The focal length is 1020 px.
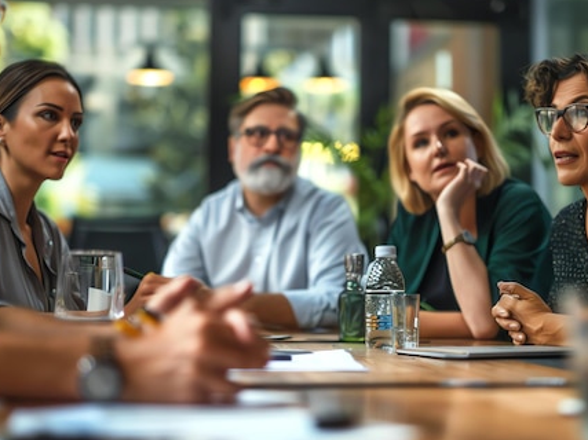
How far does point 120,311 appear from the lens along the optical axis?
2066 millimetres

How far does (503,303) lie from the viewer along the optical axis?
2.38 metres

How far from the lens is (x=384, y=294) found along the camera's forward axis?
239 centimetres

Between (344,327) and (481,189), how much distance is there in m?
0.98

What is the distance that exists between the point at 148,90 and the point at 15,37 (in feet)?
3.69

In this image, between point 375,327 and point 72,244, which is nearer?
point 375,327

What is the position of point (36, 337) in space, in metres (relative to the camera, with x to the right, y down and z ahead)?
(-0.30, 0.14, 1.22)

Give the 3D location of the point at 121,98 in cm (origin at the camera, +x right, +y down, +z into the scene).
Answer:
(-145, -103, 872)

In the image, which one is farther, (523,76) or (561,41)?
(561,41)

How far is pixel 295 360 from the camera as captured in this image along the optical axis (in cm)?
179

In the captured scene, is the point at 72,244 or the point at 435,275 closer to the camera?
the point at 435,275

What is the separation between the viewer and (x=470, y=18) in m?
6.89

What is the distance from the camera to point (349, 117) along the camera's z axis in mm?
7140

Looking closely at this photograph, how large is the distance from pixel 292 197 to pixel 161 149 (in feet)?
14.9

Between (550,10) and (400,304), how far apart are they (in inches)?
200

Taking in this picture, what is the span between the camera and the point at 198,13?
8.12 m

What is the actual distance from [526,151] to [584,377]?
5493mm

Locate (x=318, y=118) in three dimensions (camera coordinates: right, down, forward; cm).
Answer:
(18, -73, 738)

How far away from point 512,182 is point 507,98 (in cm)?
360

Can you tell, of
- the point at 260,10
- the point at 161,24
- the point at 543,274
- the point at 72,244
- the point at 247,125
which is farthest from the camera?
the point at 161,24

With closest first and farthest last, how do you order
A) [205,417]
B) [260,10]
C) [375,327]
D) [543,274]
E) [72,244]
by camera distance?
[205,417], [375,327], [543,274], [72,244], [260,10]

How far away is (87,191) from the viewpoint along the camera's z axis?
833cm

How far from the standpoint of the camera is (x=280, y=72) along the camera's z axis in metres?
7.41
